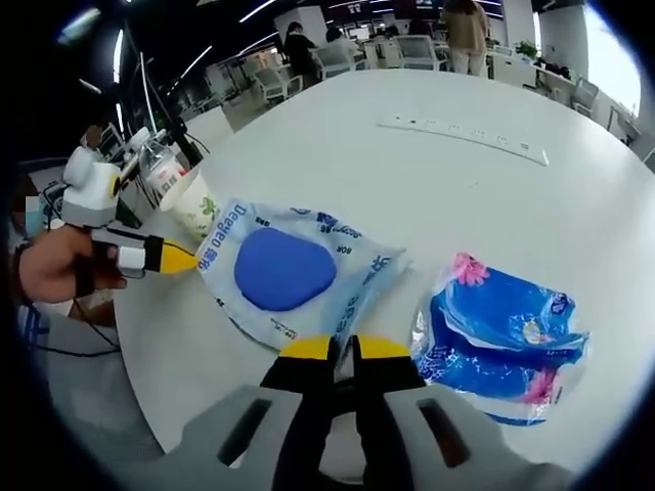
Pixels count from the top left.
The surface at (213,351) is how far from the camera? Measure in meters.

I'd say 0.157 meters.

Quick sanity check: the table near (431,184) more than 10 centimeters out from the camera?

yes

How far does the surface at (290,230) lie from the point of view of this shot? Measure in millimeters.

Somewhere near 212 millimeters.

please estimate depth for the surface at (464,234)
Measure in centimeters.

About 16.8 centimeters from the camera.

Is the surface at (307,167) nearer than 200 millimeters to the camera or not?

no

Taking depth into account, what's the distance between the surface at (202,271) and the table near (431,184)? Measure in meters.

Just about 0.272 meters.

